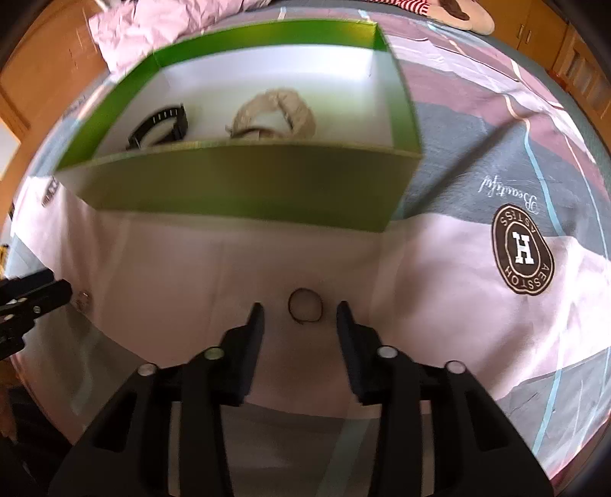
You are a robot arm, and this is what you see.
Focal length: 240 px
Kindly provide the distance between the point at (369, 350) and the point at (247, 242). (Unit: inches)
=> Somewhere around 3.9 in.
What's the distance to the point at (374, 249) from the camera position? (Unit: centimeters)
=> Looks like 13.9 cm.
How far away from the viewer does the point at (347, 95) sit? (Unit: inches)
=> The point at (347, 95) sits about 7.7 in away.
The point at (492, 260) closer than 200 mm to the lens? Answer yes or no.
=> yes
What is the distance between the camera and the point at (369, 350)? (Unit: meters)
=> 0.079 m or so.
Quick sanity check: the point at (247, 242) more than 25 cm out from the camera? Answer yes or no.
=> no
